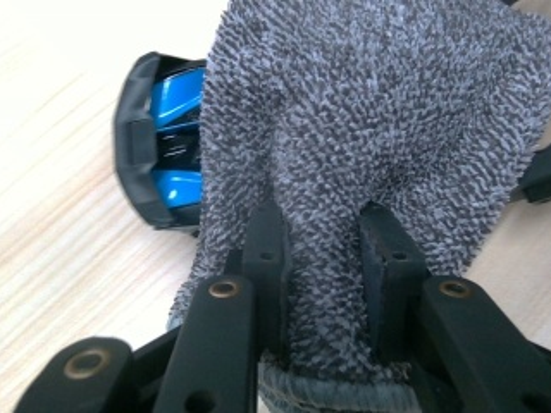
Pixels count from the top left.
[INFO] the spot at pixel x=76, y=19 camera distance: 19.2 centimeters
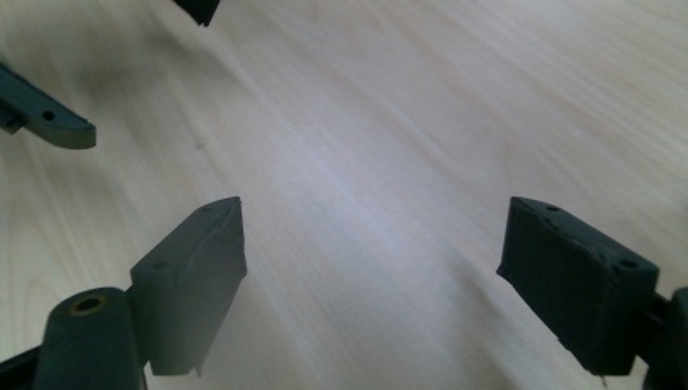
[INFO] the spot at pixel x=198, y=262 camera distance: 6.5 centimeters
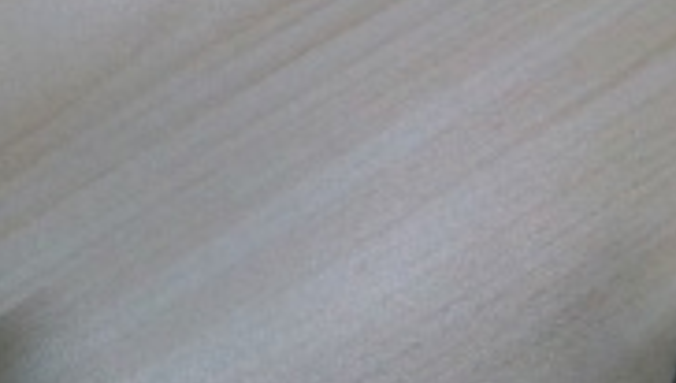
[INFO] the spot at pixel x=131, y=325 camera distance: 10.4 centimeters
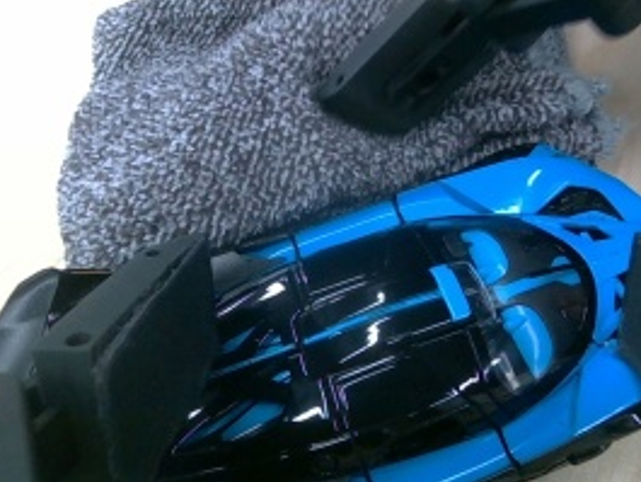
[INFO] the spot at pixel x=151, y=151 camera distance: 11.0 centimeters
